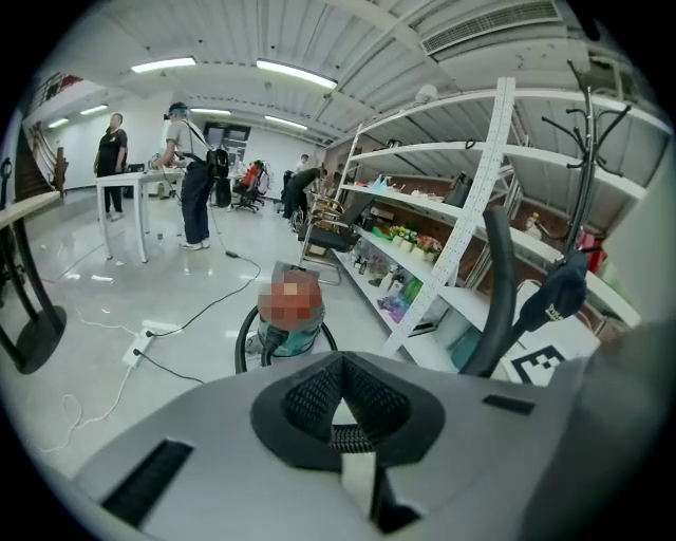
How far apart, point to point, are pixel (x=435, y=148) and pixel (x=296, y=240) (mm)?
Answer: 2260 mm.
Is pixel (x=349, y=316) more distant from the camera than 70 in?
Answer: No.
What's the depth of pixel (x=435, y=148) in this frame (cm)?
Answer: 85.3 cm.
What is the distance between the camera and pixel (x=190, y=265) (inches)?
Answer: 46.4 in.
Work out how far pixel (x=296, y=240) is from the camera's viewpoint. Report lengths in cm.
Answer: 259.5 cm.
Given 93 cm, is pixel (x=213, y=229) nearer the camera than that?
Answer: No.
